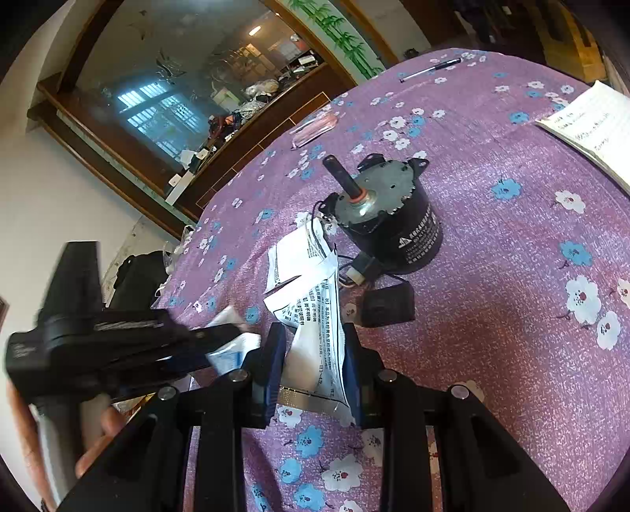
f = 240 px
What's the distance to the black motor at 389,220 from the camera position?
Answer:
12.0 centimetres
camera to the point at 284,392 longer than camera to the small black block at 387,305? Write 1 for yes and 0 for no.
Answer:
0
The point at 372,104 to the small black block at 387,305, how far?
Answer:
38.2 centimetres
i need the depth for the point at 391,303
Answer:
13.7 centimetres
